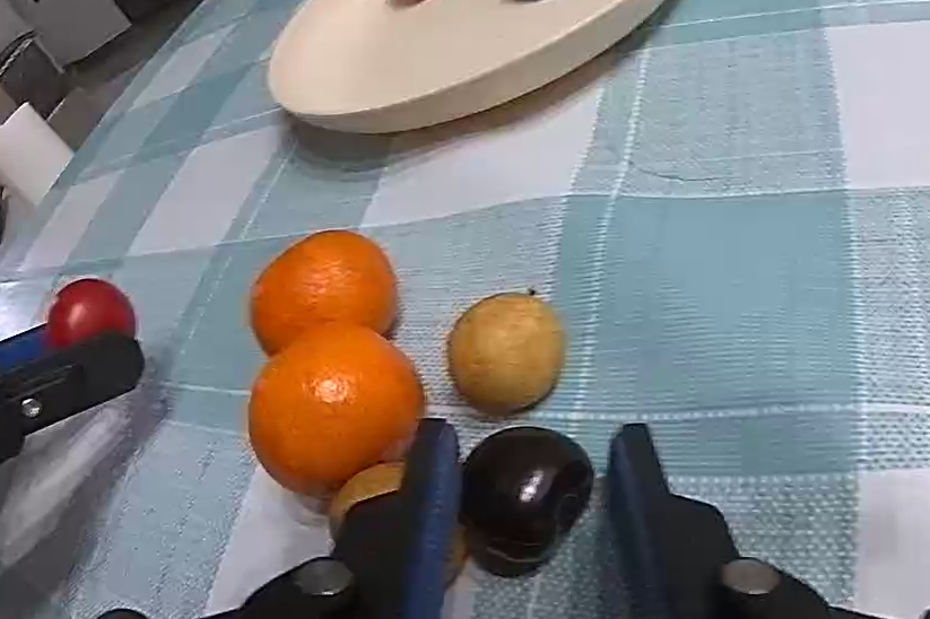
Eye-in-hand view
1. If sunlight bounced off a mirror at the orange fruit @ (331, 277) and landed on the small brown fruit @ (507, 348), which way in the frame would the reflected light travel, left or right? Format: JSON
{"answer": "right"}
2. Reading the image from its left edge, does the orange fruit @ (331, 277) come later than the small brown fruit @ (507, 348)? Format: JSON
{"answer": "no"}
